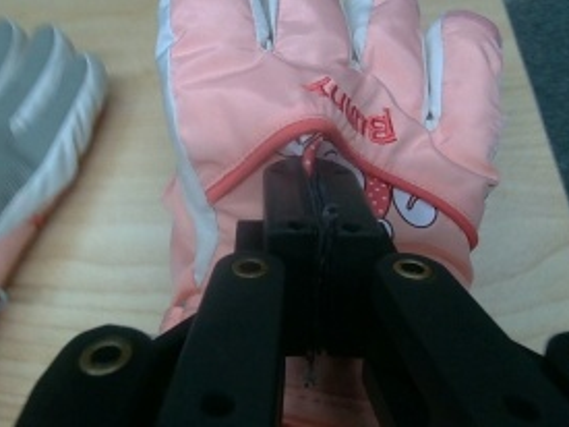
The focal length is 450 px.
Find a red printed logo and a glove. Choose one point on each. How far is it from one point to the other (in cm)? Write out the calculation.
Red printed logo: pixel (371, 125), depth ≈ 12.3 cm
Glove: pixel (305, 75), depth ≈ 11.8 cm
Gap in the image plane ≈ 2.2 cm
Depth gap = 12.3 − 11.8 = 0.5 cm
Distance = √(gap in the image plane² + depth gap²) = √(2.2² + 0.5²) = 2.3 cm
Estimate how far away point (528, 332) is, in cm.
15.4
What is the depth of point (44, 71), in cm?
22.4
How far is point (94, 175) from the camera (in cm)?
22.1
